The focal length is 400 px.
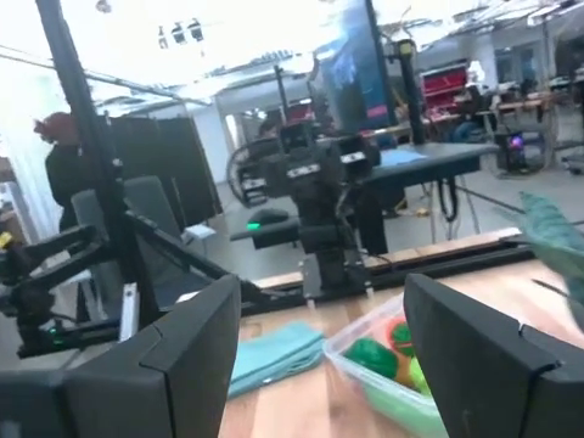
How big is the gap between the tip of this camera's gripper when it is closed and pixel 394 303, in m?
0.43

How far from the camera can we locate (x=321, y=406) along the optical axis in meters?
0.45

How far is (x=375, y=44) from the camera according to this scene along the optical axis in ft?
3.19

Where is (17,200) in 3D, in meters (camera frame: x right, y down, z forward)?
(-2.521, -0.173, 3.570)

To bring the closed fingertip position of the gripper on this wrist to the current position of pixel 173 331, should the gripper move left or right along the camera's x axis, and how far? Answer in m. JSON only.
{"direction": "left", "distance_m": 0.030}

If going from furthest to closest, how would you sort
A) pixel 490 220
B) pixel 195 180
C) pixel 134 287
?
pixel 195 180
pixel 490 220
pixel 134 287

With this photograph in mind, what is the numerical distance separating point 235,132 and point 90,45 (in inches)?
66.20

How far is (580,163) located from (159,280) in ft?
16.66

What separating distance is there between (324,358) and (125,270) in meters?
0.40

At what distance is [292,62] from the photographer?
174.61 inches

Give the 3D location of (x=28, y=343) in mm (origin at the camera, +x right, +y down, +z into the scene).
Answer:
(-513, 243, 754)

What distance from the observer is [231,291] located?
0.304ft

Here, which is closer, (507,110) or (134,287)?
(134,287)

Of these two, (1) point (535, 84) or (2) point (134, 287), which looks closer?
(2) point (134, 287)

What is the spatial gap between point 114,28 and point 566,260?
4.49 metres

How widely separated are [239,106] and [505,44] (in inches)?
130.08

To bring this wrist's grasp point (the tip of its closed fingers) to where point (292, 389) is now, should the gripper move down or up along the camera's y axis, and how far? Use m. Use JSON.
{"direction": "down", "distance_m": 0.196}

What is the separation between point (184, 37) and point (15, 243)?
12.584 ft

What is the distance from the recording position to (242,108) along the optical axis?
4577 millimetres

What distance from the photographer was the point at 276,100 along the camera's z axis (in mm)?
4552

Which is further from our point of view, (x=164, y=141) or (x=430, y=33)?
(x=430, y=33)

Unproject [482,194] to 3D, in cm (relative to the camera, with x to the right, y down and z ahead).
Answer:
(212.6, -27.8, 443.2)

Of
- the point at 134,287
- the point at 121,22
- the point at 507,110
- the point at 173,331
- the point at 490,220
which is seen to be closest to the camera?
the point at 173,331

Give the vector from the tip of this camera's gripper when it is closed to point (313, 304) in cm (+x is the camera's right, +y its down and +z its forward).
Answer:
(2.8, 13.2, 58.9)

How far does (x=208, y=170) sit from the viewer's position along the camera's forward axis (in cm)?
473.8

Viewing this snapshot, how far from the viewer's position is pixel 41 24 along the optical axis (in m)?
0.62

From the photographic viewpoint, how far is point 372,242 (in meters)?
1.12
